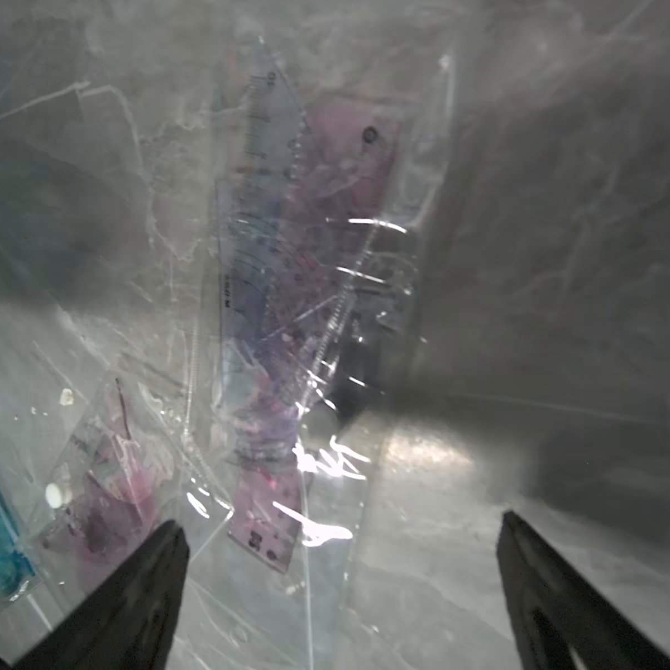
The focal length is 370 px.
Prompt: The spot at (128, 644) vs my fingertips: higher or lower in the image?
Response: lower

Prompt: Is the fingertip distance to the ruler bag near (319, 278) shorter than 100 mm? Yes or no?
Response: yes

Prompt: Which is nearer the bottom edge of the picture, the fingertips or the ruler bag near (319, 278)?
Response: the fingertips

